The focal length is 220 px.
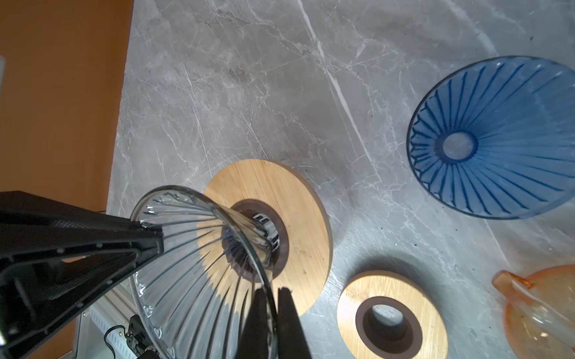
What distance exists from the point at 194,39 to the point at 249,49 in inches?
4.30

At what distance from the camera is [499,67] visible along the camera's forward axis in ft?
0.477

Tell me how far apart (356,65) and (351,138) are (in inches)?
2.97

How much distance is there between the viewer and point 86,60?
399mm

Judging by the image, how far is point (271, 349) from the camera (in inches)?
2.76

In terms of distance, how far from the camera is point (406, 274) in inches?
9.60

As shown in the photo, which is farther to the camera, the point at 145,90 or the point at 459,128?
the point at 145,90

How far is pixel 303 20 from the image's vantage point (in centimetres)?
26.7

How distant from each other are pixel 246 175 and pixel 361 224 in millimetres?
154

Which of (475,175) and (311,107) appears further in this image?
(311,107)

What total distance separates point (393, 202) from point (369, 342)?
0.139 m

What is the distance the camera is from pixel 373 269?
257 millimetres

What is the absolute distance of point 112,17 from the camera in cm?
41.1

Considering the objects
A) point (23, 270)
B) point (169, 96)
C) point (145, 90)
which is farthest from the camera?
point (145, 90)

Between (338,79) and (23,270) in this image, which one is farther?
(338,79)

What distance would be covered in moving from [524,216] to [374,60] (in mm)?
179

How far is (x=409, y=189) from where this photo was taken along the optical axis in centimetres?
23.7

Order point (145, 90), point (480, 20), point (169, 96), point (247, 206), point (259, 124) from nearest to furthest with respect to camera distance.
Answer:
point (247, 206)
point (480, 20)
point (259, 124)
point (169, 96)
point (145, 90)

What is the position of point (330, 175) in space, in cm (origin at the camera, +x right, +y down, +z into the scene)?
(5.0, -0.5, 26.8)

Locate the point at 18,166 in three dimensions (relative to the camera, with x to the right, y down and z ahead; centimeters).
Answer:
(-48.5, -2.2, 37.2)

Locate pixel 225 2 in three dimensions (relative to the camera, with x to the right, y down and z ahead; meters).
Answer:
(-0.090, -0.241, 0.309)

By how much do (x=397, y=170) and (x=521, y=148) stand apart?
8.9 cm

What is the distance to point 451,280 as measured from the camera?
0.229 meters
